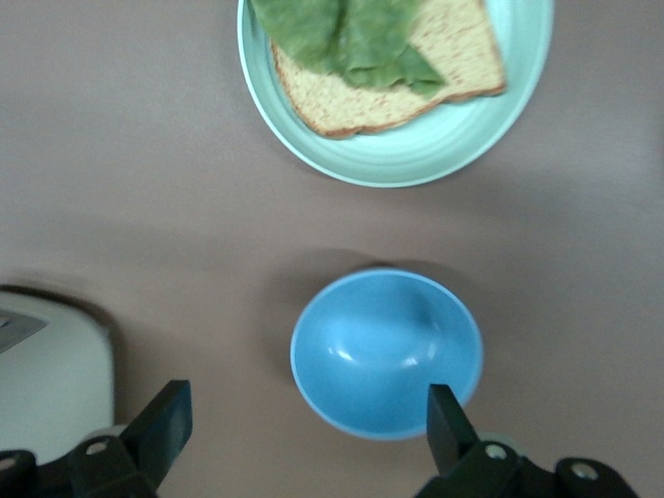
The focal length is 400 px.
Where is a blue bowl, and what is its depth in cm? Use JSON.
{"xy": [384, 334], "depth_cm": 33.0}
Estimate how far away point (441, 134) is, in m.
0.287
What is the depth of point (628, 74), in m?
0.279
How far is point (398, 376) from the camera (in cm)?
33.1
